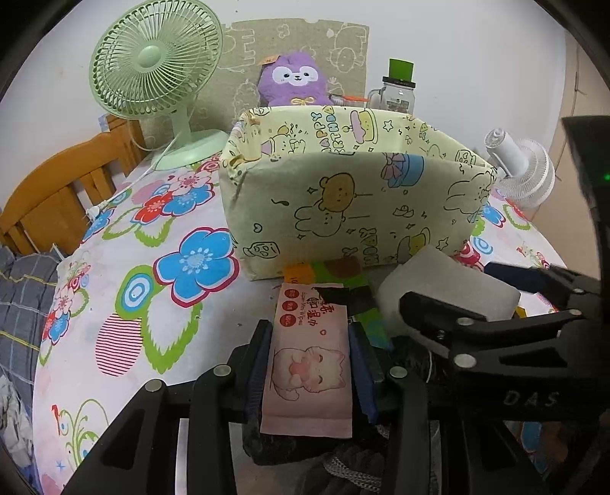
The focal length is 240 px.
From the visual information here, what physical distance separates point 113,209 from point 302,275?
333 mm

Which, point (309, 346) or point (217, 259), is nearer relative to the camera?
point (309, 346)

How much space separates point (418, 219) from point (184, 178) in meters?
0.326

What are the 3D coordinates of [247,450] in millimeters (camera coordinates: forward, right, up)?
(79, -27, -83)

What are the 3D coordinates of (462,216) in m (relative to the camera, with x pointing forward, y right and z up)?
(0.153, 0.122, 0.039)

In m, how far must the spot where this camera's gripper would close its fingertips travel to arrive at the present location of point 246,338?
0.045

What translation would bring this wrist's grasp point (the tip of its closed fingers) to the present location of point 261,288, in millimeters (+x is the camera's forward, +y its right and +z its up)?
(44, -35, 18)

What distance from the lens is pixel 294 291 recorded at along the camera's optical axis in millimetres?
140

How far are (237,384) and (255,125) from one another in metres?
0.229

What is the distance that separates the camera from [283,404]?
0.089 meters

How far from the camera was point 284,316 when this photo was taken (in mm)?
123

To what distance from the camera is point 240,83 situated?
392mm

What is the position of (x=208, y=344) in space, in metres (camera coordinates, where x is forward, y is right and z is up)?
(0.143, -0.067, -0.053)

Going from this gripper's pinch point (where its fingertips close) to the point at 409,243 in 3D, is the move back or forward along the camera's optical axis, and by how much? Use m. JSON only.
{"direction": "forward", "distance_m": 0.035}

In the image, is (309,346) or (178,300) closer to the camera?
(309,346)

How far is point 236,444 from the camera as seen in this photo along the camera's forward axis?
10.1 centimetres

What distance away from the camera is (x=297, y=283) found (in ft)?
0.479

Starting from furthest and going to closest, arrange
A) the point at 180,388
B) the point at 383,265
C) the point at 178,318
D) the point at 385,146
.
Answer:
the point at 385,146 > the point at 383,265 > the point at 178,318 > the point at 180,388

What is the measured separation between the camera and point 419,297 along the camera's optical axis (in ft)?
0.354

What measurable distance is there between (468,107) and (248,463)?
0.919 meters

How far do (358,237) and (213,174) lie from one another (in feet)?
0.861

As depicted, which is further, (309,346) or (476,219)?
(476,219)

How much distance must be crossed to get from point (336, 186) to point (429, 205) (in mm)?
70

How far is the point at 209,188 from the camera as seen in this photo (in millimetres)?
281

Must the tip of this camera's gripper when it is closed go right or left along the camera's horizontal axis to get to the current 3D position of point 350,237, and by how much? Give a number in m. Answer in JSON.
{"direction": "right", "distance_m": 0.028}

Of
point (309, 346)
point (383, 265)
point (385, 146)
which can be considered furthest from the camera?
point (385, 146)

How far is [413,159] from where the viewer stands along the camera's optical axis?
4.45 inches
